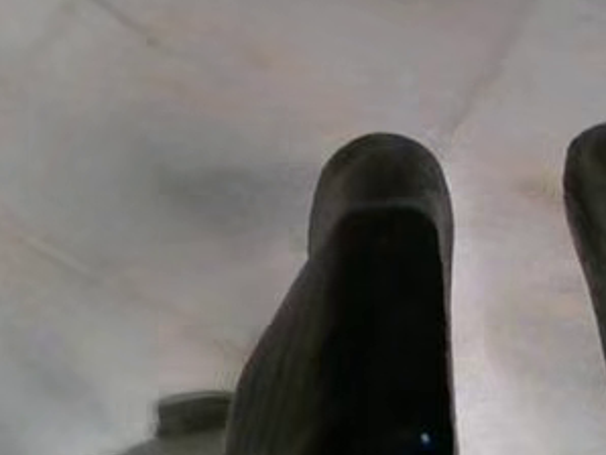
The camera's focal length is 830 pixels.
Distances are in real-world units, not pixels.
Please determine how far apart pixel (228, 246) and pixel (454, 112) are.
=> roughly 8.4 in
need distance pixel (369, 57) to pixel (265, 45)
=> roughly 3.4 in
Is the gap between the camera and pixel (369, 57) smaller than 10 in?
=> no
Need depth of pixel (226, 118) from the camera.
=> roughly 26.5 in
At what distance from the camera does pixel (228, 246) appear?
=> roughly 26.5 in
What's the depth of pixel (1, 250) in this frame?
=> roughly 26.9 in
What is the distance between the camera and pixel (49, 421)?
=> roughly 26.8 in
For this image, determine the depth of pixel (454, 112).
=> roughly 26.1 in
